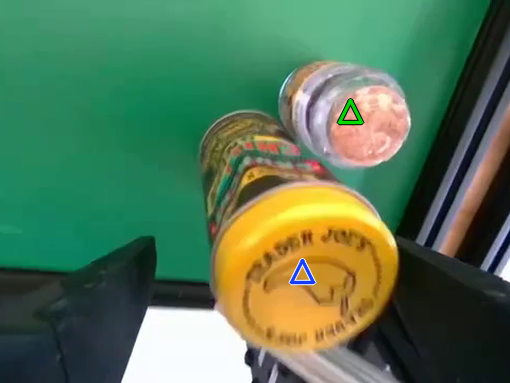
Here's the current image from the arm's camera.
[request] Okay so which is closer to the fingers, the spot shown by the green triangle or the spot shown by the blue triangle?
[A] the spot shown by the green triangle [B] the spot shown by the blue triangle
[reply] [B] the spot shown by the blue triangle
